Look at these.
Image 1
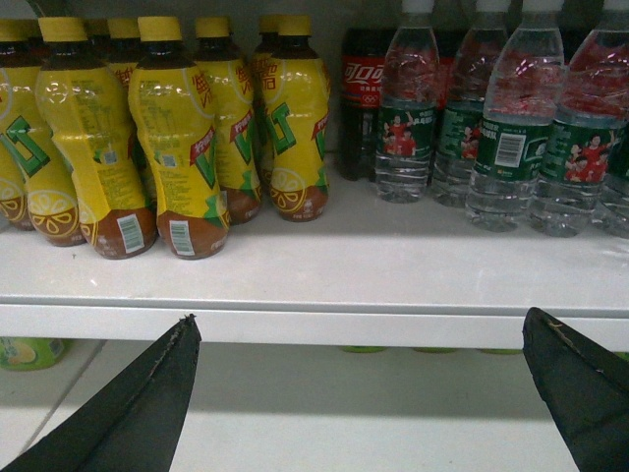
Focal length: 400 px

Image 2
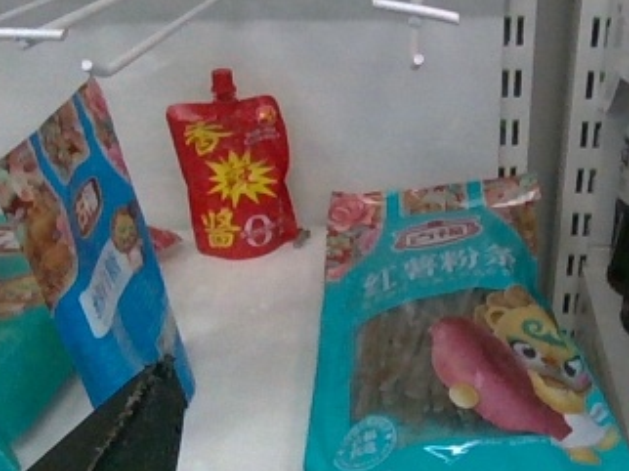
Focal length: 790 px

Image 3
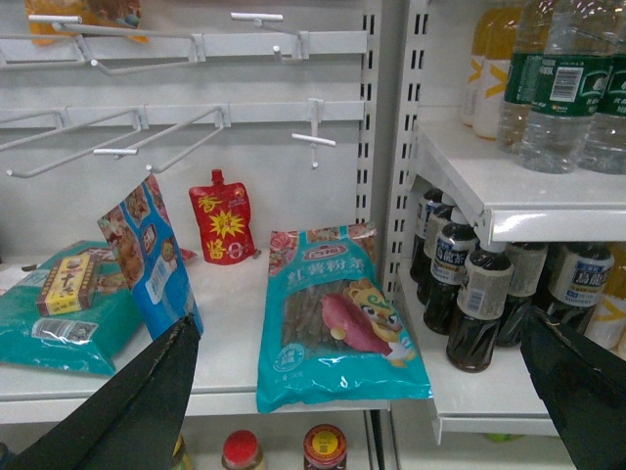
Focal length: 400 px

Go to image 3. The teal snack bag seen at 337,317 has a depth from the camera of 52 cm.
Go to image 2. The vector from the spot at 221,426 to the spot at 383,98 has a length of 33 cm.
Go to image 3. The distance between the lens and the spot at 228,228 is 70 cm.
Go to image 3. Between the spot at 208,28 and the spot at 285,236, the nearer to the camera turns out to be the spot at 208,28.
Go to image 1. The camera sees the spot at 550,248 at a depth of 40 cm.
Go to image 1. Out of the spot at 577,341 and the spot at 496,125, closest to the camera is the spot at 577,341.
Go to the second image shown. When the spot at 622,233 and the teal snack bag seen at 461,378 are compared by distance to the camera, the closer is the teal snack bag seen at 461,378.
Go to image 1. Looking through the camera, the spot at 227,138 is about 38 cm away.
